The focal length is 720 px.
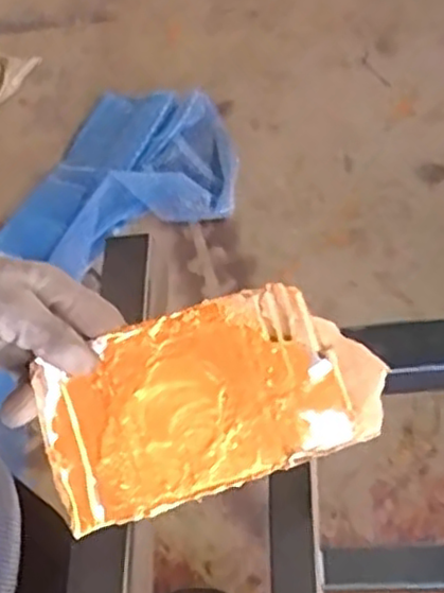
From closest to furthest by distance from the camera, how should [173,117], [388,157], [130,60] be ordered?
[388,157], [173,117], [130,60]

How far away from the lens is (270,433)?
0.417 metres

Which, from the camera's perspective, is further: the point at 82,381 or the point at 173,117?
the point at 173,117

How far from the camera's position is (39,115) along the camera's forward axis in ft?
6.441

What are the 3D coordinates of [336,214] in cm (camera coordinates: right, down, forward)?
(25.2, -18.0, 159.3)

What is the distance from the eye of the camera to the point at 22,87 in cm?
202.0

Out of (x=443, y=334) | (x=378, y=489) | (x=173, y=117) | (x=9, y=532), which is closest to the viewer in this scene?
(x=443, y=334)

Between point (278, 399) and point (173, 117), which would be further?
point (173, 117)

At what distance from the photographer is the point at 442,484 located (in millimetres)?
1198

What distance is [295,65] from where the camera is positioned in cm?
190.8

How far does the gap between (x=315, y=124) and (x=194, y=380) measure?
4.575 feet

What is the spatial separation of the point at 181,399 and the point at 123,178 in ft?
4.291

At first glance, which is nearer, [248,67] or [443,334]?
[443,334]

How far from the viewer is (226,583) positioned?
3.904ft

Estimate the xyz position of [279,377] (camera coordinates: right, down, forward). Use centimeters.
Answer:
(3.4, 4.8, 42.5)

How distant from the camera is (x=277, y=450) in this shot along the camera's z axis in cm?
41.5

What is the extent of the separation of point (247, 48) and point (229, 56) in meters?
0.056

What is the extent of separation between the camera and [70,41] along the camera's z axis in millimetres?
2132

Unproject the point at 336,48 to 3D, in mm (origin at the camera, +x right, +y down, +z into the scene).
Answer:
(300, -650, 1903)

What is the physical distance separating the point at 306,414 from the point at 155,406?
89 millimetres

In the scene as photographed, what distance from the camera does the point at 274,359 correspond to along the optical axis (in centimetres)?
42.7

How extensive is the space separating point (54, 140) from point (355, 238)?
84.9 centimetres

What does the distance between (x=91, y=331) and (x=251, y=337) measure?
0.096 m
